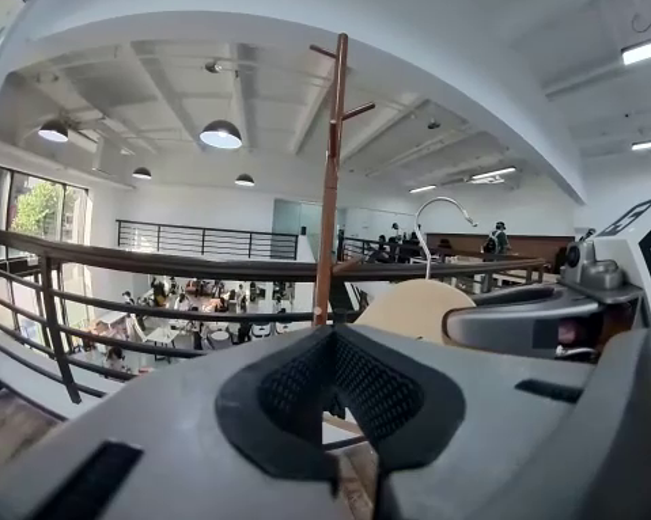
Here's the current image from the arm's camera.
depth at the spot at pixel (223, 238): 5.54 m
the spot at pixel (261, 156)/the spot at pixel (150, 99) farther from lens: the spot at pixel (261, 156)
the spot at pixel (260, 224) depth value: 5.88 m
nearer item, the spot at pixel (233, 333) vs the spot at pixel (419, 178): the spot at pixel (233, 333)
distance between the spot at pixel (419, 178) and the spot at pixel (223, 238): 6.60 m
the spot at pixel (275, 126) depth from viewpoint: 4.41 m
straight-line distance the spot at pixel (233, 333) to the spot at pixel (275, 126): 5.64 m
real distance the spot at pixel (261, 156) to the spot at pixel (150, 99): 3.31 m
